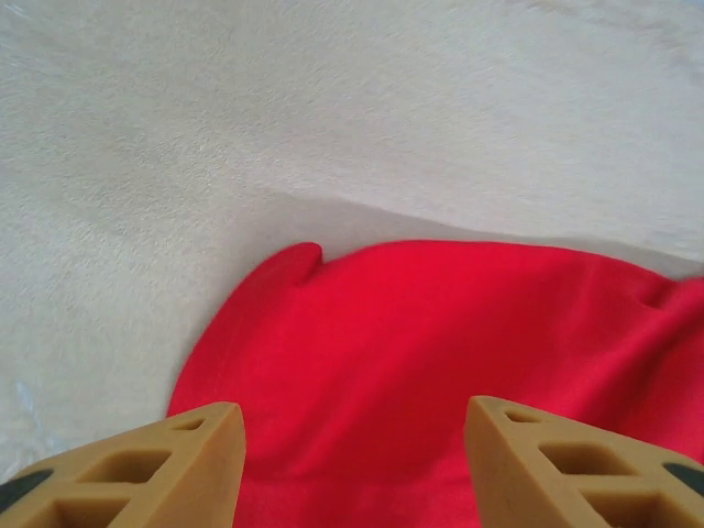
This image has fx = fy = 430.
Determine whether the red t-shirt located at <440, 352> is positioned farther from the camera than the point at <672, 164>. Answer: No.
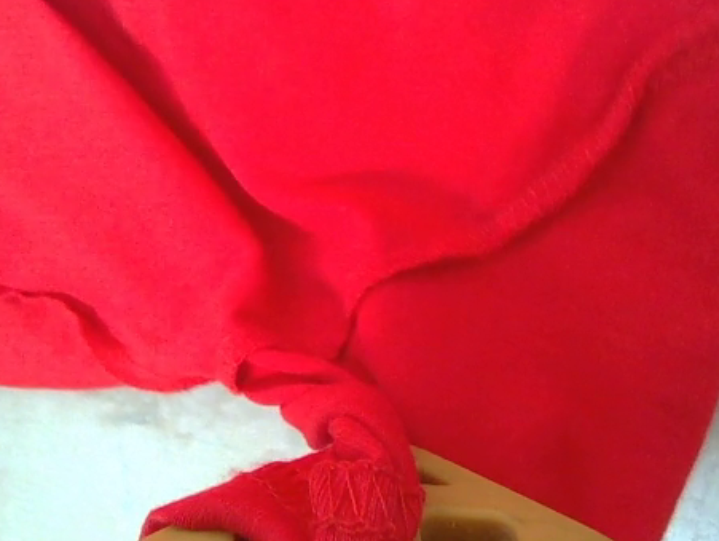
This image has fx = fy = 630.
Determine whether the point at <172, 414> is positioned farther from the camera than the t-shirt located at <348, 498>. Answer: Yes.
